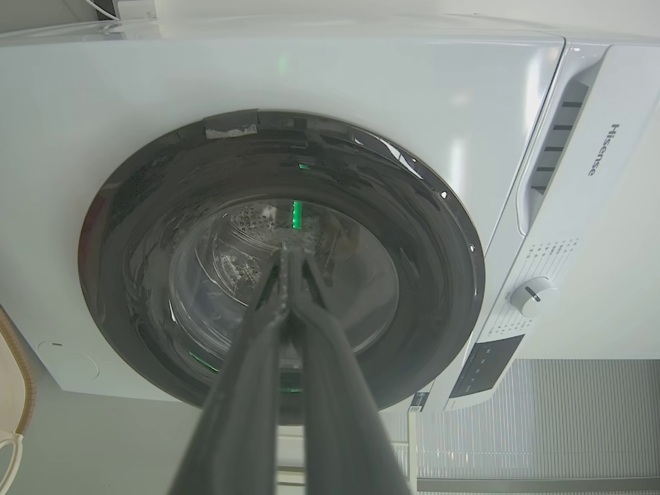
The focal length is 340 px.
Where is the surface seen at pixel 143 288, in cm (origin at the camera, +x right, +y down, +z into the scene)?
(-23.1, 5.1, 39.9)

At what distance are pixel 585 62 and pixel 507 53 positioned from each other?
0.290 ft

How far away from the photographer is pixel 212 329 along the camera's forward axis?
1.584ft

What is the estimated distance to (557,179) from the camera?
0.396 meters

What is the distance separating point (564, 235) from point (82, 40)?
581 millimetres

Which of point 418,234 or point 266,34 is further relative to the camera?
point 418,234

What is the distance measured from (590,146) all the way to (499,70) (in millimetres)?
165

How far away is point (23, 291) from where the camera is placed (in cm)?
45.9

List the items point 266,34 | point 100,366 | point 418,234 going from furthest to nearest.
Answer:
point 100,366
point 418,234
point 266,34

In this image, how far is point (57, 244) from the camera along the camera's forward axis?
1.332ft

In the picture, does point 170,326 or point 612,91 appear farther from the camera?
point 170,326

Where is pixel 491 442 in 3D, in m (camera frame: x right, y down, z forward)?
(0.690, 0.835, 1.505)

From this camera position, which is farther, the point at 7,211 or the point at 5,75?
the point at 7,211

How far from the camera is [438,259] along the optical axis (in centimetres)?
37.4

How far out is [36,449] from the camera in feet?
1.815

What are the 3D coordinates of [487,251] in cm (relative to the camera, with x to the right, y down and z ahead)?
(19.5, 0.5, 43.8)

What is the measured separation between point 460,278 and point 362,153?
181mm

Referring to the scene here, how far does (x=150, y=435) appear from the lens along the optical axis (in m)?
0.954

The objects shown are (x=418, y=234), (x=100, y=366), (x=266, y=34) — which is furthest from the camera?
(x=100, y=366)

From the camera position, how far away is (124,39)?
27.6 cm

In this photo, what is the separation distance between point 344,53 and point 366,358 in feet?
1.290

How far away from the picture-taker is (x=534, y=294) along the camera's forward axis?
1.578 ft

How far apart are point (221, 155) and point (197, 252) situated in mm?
150
